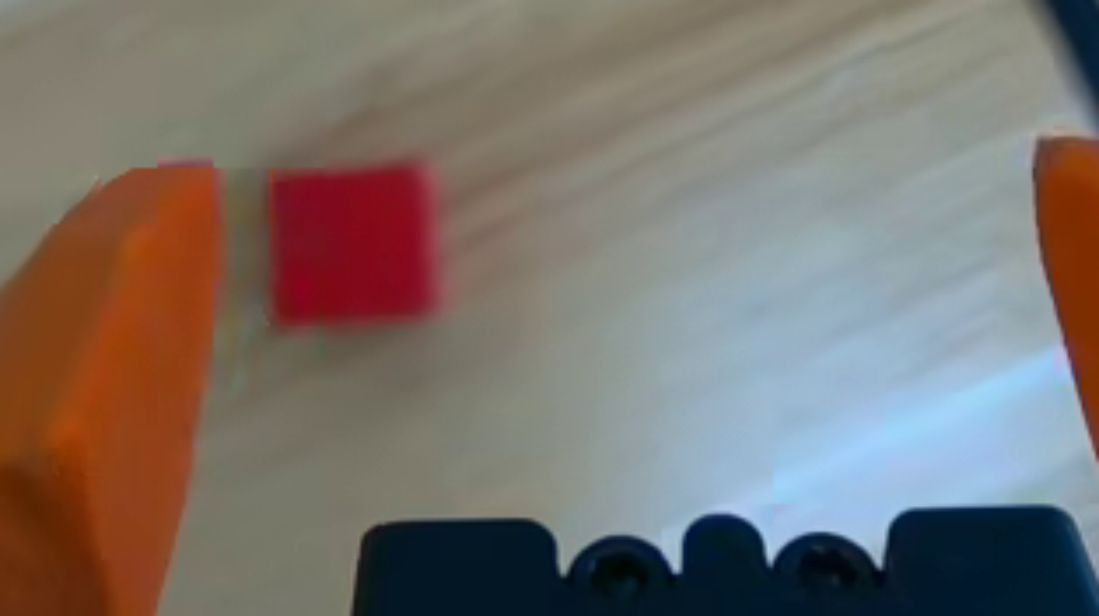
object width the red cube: 44 mm
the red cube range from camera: 367 mm
